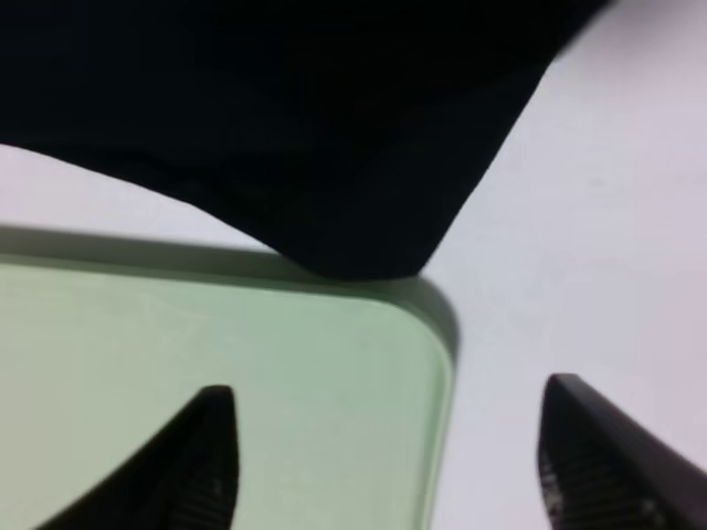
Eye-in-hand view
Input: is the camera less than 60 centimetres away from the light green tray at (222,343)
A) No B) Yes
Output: B) Yes
